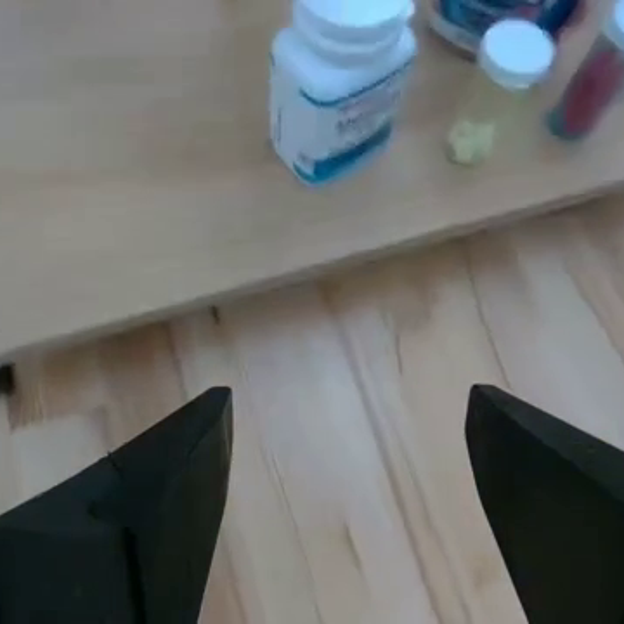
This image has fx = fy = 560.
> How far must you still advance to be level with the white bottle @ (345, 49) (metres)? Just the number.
0.109
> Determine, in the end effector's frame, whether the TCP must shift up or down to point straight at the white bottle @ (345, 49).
up
